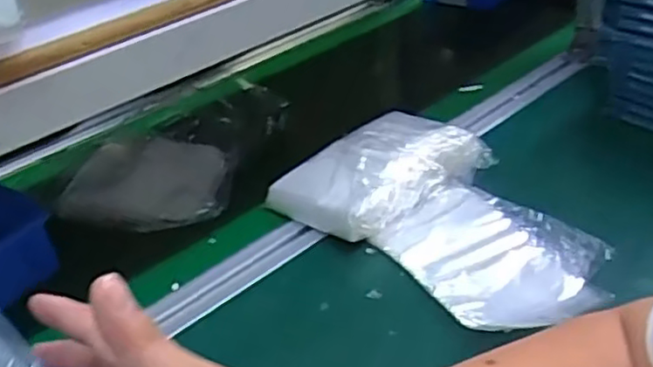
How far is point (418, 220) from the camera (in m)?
0.55
